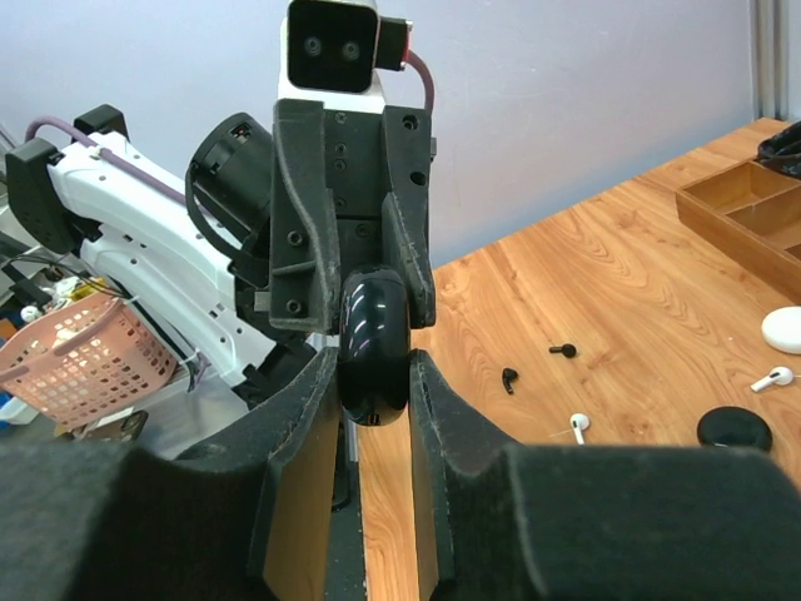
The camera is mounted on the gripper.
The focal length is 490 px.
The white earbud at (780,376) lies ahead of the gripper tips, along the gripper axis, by 13 centimeters.
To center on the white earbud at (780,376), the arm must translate right.
